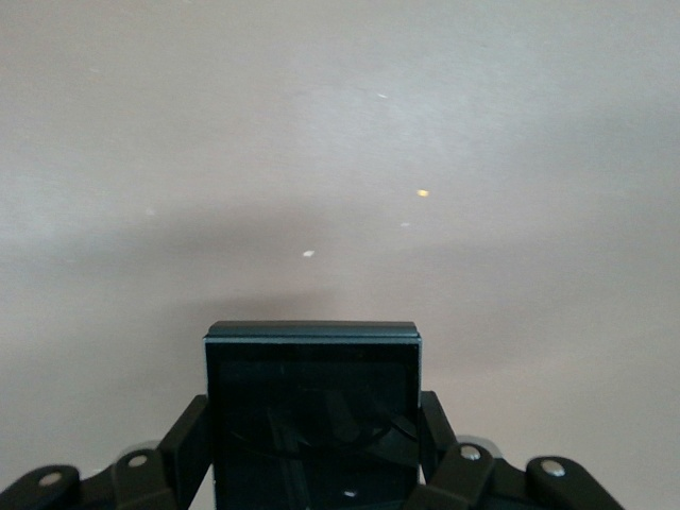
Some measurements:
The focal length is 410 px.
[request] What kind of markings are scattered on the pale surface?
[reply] A few small light-coloured specks
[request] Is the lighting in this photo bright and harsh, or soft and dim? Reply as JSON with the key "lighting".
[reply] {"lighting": "soft and dim"}
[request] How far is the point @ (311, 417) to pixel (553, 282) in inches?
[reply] About 8.0 inches.
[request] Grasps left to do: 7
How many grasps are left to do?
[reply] There are 7 grasps left to do.
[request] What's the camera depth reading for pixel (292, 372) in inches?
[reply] About 5.3 inches.
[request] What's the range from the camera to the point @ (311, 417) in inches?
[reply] About 5.4 inches.
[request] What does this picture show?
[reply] A black gripper with a dark, glossy rectangular panel between its arms is in front of a plain, pale greyish surface with a few small specks.
